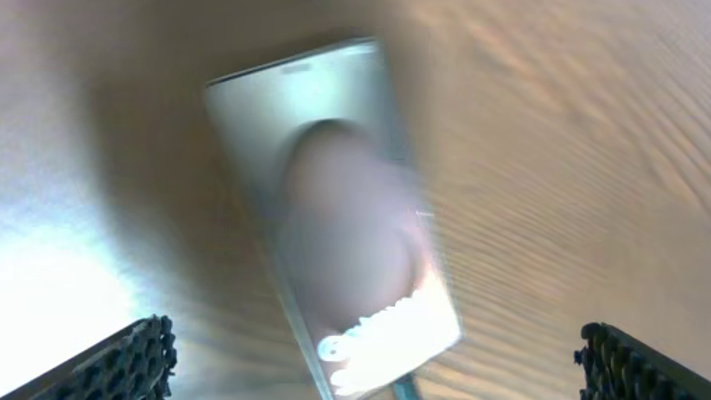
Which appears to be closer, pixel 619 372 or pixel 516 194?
pixel 619 372

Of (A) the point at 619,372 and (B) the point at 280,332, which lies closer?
(A) the point at 619,372

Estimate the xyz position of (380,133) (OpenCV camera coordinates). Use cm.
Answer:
(1.2, -3.1, 21.1)

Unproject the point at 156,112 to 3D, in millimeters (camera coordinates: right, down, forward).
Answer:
(-77, -34, 181)

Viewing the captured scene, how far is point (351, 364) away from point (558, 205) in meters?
0.16

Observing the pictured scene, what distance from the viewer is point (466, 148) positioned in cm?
24.5

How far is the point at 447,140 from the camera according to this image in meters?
0.24

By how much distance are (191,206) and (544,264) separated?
0.21 m

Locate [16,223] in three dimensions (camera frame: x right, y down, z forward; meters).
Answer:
(-0.119, 0.008, 0.167)

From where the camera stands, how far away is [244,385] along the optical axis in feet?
0.68

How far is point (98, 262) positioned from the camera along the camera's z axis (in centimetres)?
17.8

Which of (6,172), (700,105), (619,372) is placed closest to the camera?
(619,372)

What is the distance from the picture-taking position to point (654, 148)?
1.043 ft

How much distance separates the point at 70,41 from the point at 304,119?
88 millimetres

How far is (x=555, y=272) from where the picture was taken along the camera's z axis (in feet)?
0.93

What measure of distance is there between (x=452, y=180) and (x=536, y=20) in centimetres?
11.2

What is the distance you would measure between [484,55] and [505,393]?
203 mm

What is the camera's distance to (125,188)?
18.0cm

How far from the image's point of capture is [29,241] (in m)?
0.17

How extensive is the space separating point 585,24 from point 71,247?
301 millimetres

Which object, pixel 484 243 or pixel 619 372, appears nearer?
pixel 619 372

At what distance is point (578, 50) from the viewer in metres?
0.28

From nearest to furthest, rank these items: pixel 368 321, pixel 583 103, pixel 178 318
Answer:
pixel 178 318 → pixel 368 321 → pixel 583 103
